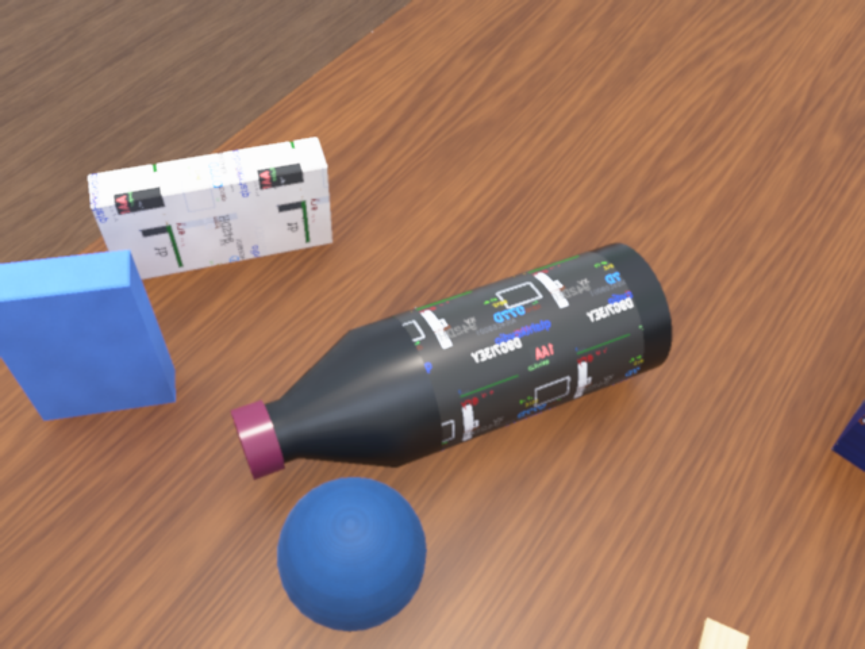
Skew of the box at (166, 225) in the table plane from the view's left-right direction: 17 deg
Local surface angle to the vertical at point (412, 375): 67 deg
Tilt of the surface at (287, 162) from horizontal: 0 deg
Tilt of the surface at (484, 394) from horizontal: 55 deg
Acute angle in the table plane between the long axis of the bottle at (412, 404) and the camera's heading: 62 deg
